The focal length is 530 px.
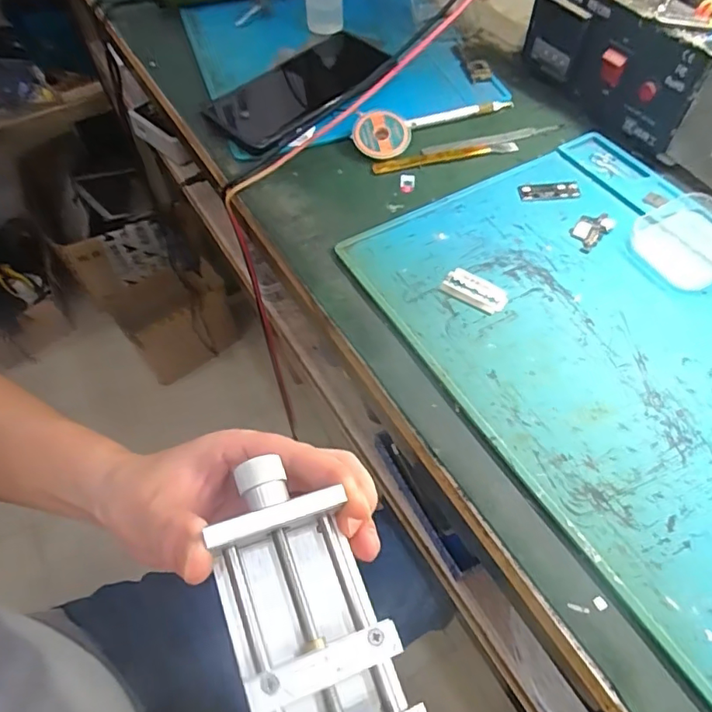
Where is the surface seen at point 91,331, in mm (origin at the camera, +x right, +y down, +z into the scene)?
(-637, -53, 1299)

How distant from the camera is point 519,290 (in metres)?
0.358

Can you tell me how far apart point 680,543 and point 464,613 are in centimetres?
18.2

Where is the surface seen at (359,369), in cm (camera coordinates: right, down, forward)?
(0.3, 0.9, 33.4)

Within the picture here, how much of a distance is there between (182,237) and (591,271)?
1.070 m

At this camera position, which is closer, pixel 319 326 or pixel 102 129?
pixel 319 326

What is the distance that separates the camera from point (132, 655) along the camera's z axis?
0.430 metres

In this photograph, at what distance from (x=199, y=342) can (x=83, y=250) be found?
0.395 meters

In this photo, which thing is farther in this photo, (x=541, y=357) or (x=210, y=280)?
(x=210, y=280)

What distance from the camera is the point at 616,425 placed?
296 mm

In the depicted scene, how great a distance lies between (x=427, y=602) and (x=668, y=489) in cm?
27.8

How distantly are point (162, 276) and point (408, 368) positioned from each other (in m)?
1.065

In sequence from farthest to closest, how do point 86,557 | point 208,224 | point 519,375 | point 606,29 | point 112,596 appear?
point 86,557
point 208,224
point 112,596
point 606,29
point 519,375

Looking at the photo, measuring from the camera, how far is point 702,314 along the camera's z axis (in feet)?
1.118

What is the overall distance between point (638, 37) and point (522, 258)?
0.598ft

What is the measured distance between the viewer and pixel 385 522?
1.668ft

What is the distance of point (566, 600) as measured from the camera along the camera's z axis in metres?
0.243

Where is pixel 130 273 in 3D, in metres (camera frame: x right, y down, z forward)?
(-0.537, -0.192, 1.295)

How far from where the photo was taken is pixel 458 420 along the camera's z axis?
11.93 inches

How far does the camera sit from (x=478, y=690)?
0.897 m

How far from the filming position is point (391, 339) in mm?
335

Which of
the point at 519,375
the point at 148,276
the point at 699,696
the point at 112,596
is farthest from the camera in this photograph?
the point at 148,276

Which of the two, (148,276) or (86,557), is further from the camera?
(148,276)
